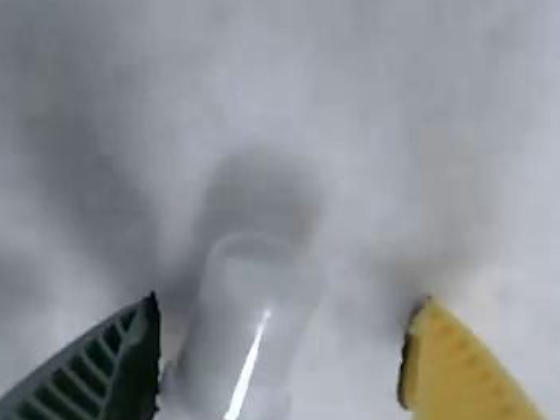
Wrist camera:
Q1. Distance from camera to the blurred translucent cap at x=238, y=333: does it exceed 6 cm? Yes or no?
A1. Yes

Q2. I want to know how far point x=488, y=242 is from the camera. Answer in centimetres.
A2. About 13.0 cm from the camera.

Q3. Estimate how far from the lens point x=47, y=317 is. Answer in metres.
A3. About 0.133 m.

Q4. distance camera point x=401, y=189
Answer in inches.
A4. 4.9 in, roughly.

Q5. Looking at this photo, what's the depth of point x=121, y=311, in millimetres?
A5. Somewhere near 126 mm.

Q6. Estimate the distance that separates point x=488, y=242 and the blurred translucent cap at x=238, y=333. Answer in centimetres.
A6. Around 4.6 cm, point to point.

